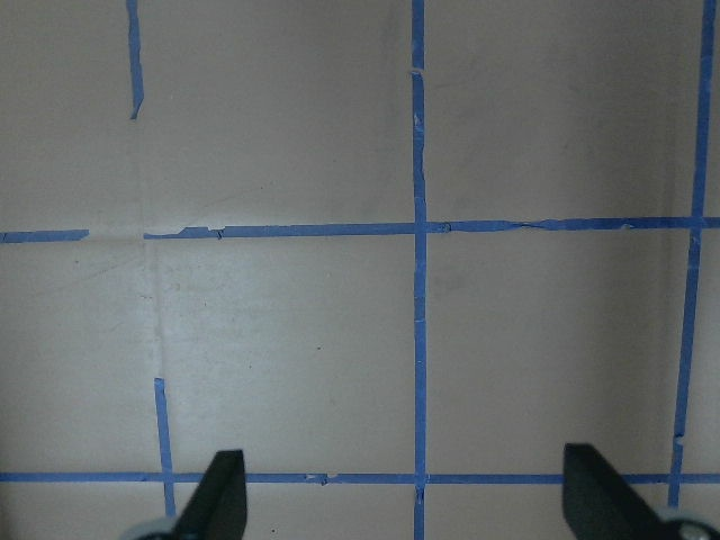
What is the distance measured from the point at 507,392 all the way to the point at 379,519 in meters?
0.178

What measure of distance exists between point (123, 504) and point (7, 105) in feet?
1.289

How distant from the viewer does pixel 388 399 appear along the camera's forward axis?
0.491 m

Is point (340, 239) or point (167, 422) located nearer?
point (340, 239)

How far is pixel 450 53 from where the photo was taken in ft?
1.441

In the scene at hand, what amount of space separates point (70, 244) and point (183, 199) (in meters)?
0.116

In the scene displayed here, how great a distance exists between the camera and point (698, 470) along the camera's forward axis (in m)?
0.488

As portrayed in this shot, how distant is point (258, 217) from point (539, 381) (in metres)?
0.297

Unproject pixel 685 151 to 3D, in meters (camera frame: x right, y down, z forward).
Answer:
(0.275, -0.101, 0.443)

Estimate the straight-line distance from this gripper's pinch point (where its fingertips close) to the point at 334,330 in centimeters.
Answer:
32.4

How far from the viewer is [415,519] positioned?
50.9 centimetres

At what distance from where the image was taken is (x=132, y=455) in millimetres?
511

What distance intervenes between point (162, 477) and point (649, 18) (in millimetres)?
603

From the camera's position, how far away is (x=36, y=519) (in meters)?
0.528

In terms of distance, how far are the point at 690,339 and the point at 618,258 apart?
0.101m

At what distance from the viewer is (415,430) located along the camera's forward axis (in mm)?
494

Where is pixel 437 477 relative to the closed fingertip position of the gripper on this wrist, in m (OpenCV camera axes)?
(0.060, 0.141, 0.341)

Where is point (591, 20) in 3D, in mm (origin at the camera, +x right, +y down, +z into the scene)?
(189, -206, 430)

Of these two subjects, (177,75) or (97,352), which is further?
(97,352)

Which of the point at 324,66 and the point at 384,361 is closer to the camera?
the point at 324,66

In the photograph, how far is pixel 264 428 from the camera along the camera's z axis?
19.71 inches

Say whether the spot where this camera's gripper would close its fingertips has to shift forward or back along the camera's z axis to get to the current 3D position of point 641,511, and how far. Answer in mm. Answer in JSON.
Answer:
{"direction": "back", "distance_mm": 49}

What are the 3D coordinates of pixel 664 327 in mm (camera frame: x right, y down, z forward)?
(271, 52, 468)

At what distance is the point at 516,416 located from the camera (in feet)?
1.600

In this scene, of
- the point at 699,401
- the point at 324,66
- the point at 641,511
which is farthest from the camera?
the point at 699,401

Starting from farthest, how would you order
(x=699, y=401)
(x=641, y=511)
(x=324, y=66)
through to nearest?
1. (x=699, y=401)
2. (x=324, y=66)
3. (x=641, y=511)

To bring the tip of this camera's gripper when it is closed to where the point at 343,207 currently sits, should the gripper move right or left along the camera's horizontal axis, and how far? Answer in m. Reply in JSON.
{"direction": "left", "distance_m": 0.028}
